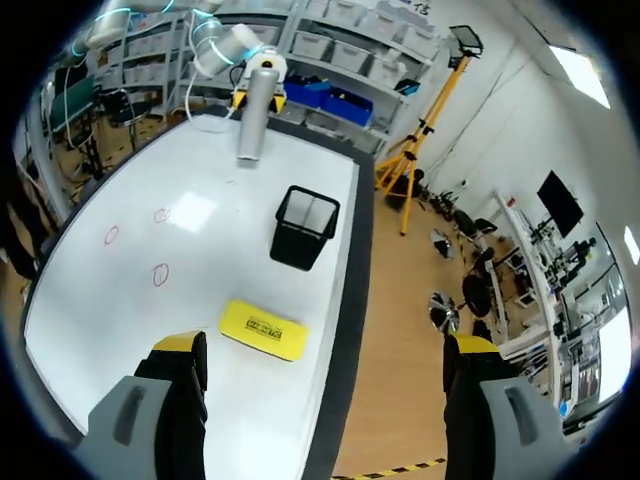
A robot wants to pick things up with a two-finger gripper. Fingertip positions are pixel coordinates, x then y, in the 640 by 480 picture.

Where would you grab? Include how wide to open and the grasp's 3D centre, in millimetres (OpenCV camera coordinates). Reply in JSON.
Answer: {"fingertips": [[253, 357], [271, 311]], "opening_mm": 71, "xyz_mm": [-82, 118, 252]}

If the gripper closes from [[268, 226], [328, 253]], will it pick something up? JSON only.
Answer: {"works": true}

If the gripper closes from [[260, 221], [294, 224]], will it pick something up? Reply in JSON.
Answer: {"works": true}

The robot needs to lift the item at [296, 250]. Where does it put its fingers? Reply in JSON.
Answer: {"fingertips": [[271, 220], [332, 241]]}

